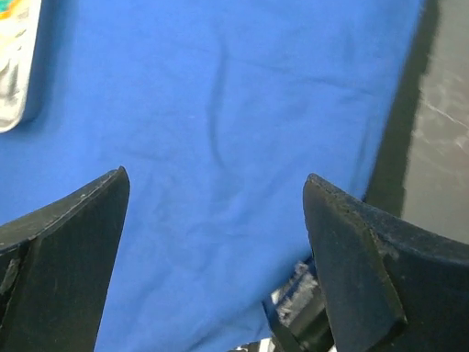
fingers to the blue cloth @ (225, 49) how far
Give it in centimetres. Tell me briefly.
26.6 centimeters, roughly.
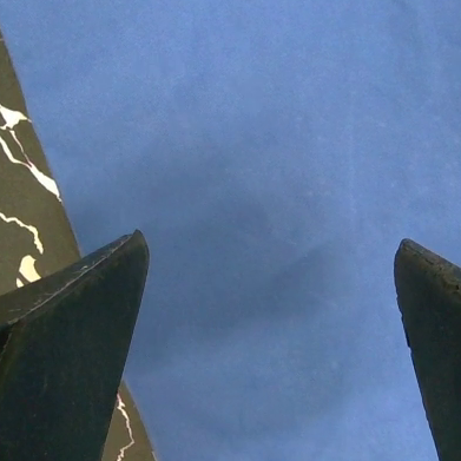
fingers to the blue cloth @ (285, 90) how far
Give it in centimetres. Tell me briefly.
7.9 centimeters, roughly.
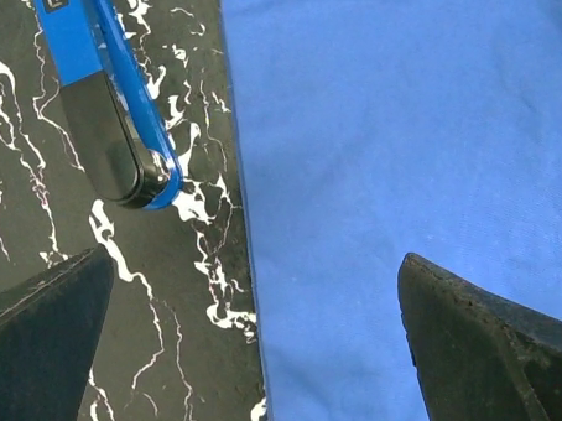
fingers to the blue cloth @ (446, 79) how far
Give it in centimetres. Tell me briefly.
17.7 centimeters, roughly.
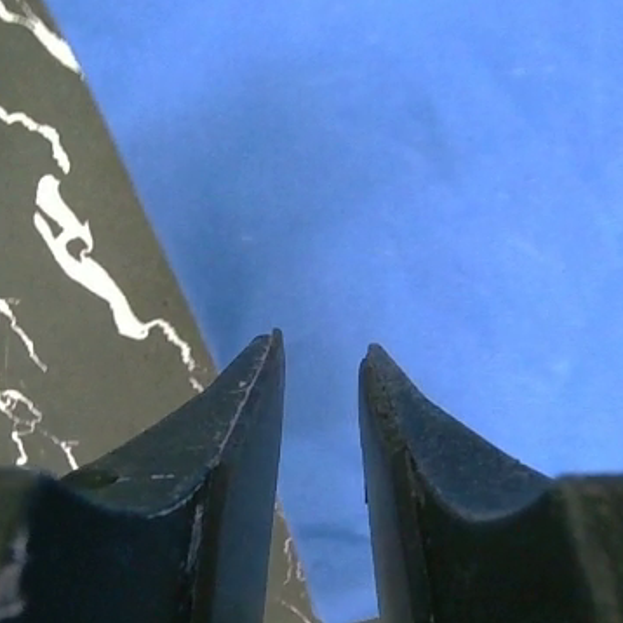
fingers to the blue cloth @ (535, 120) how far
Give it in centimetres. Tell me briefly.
8.1 centimeters, roughly.
